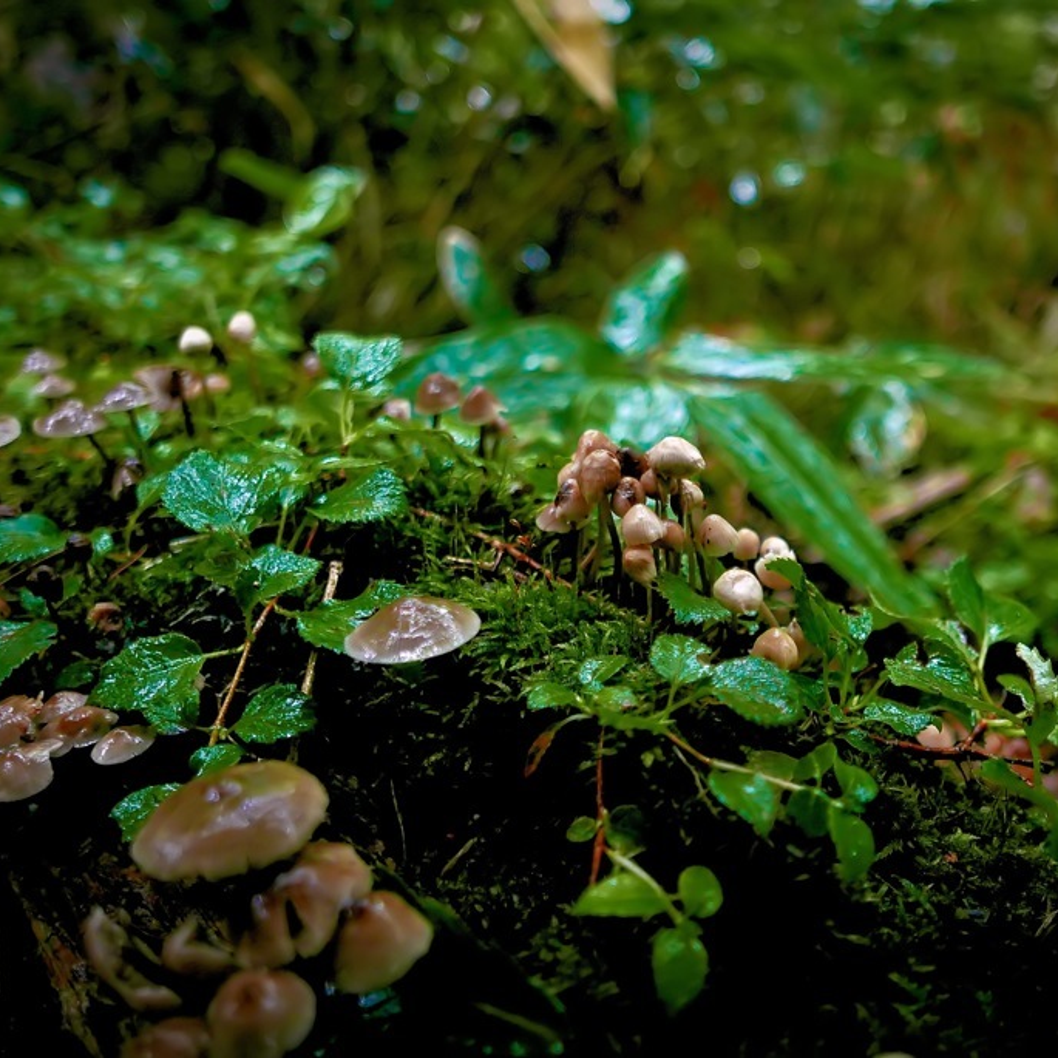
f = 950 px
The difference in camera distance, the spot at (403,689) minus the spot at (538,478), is -33 millimetres.
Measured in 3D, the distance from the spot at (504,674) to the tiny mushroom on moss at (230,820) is 54 millimetres.
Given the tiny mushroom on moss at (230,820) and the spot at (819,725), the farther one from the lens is the spot at (819,725).
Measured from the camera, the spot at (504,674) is 161 millimetres away.
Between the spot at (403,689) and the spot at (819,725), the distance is 72 millimetres.
